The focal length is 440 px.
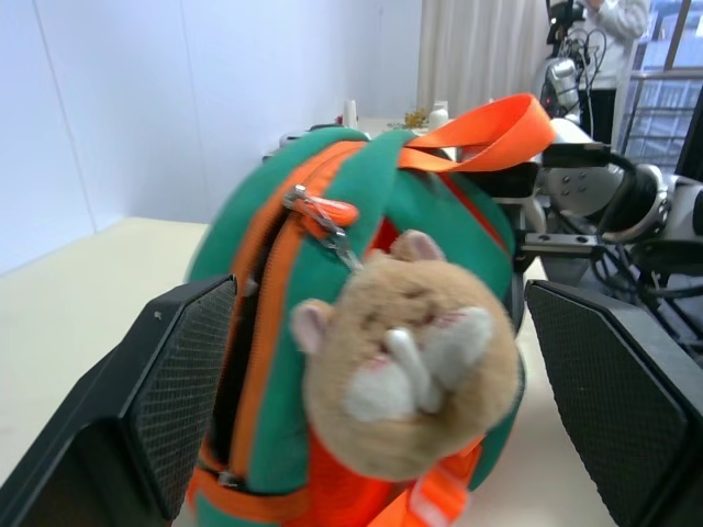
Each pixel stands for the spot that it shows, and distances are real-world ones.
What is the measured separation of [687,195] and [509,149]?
0.190 meters

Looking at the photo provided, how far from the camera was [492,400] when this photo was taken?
0.116m

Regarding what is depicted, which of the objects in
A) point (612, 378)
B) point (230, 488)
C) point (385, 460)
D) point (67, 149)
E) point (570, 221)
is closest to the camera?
point (612, 378)

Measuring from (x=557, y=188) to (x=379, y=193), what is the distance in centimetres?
18.2

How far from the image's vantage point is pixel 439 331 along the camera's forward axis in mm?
119

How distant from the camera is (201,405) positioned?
0.264ft

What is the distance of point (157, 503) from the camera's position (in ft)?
0.217

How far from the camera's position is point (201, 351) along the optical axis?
8.0 cm

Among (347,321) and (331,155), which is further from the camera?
(331,155)

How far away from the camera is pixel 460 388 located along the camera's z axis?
4.60 inches

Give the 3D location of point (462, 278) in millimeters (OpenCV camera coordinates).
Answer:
(34, 4, 131)

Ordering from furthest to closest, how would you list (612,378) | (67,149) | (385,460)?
(67,149) > (385,460) > (612,378)

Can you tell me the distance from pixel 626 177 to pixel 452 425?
25.0 centimetres

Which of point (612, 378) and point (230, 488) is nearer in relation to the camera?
point (612, 378)

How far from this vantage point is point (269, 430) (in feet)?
0.522

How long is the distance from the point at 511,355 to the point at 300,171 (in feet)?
0.381

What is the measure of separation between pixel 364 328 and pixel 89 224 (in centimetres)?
77.7

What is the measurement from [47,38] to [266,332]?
0.718m

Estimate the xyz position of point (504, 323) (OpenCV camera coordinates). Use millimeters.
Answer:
(45, 17, 126)

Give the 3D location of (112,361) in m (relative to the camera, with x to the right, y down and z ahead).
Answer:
(-0.036, 0.014, 0.064)

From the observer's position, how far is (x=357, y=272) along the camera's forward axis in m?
0.147

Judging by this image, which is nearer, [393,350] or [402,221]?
[393,350]

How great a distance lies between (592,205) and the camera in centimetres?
30.0
